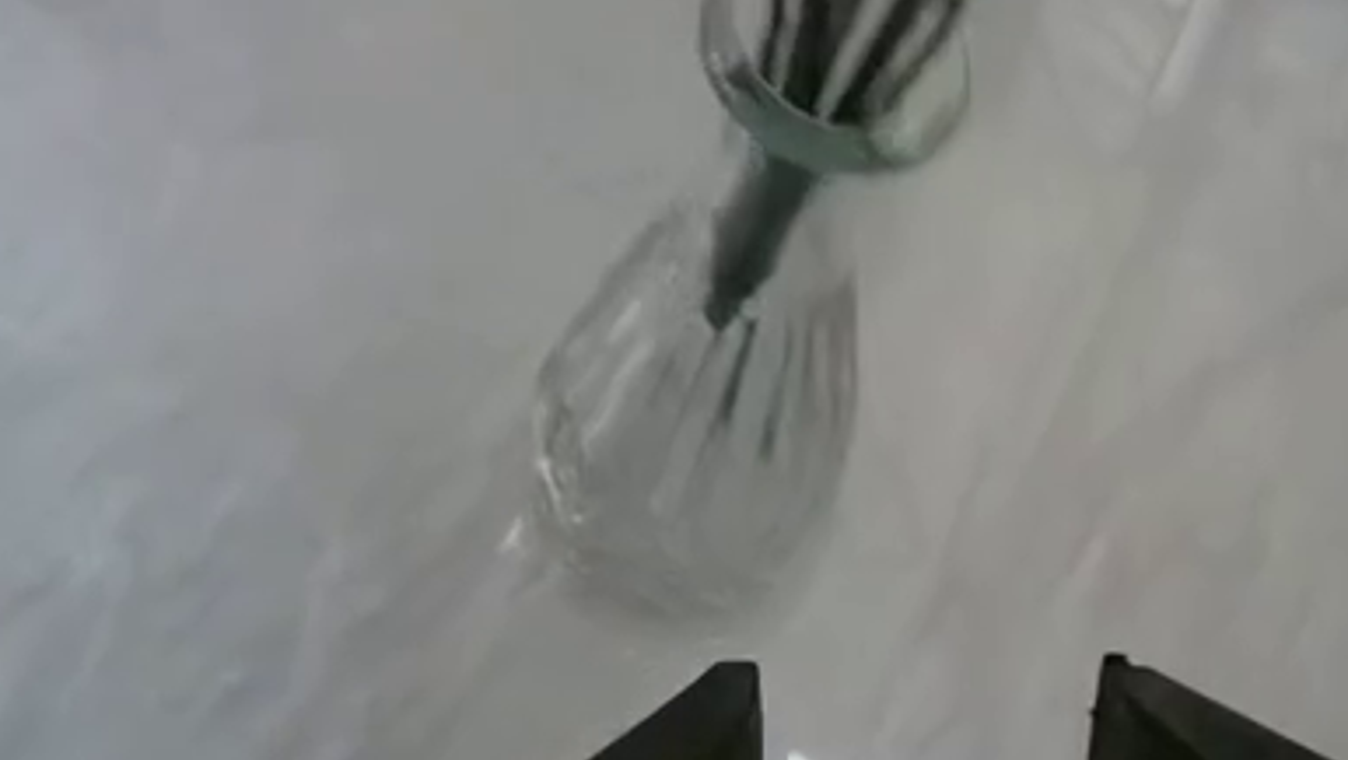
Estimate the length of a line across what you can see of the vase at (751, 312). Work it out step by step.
Actual size ≈ 6.7 cm
Edge pixels: (610, 266), (856, 347)
Apparent size = √((856 − 610)² + (347 − 266)²) = 259 px
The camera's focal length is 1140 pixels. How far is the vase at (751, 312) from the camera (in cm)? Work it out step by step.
Depth = focal length × actual size / apparent size = 1140 × 6.7 / 259 = 29.5 cm
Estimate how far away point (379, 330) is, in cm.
26.9
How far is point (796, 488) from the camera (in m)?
0.285
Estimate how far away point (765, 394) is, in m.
0.292
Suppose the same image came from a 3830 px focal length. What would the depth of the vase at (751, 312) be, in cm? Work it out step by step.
Depth = focal length × actual size / apparent size = 3830 × 6.7 / 259 = 99.1 cm
